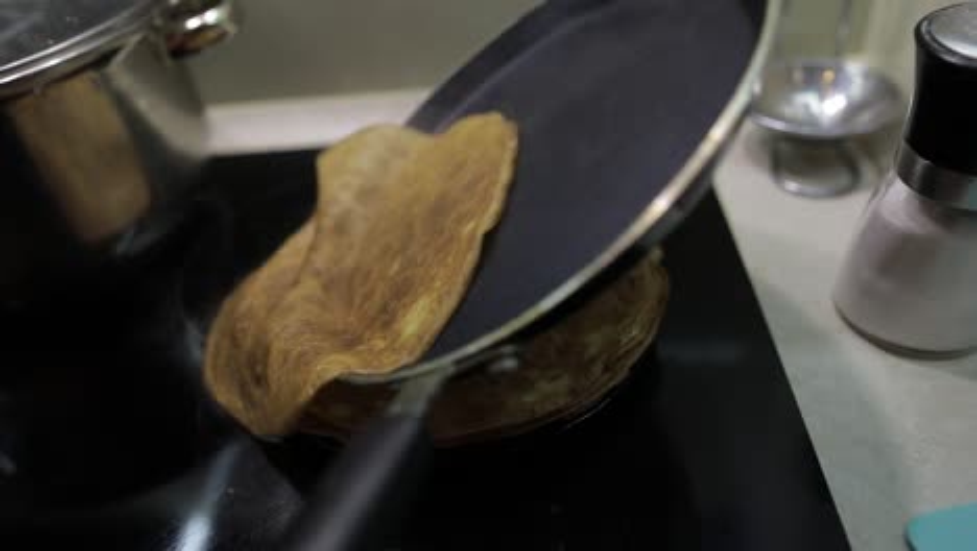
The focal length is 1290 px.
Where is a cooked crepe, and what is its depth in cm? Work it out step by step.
Location: (541, 372)
Opposite edges: (307, 430), (662, 314)
Size in pixels = √((662 - 307)² + (430 - 314)²) = 373 px
Physical size ≈ 19.0 cm
Depth = focal length · physical size / size in pixels = 1290 · 19.0 / 373 = 65.7 cm
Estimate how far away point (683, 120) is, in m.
0.661
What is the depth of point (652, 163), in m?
0.661
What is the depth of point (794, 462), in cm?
65.7
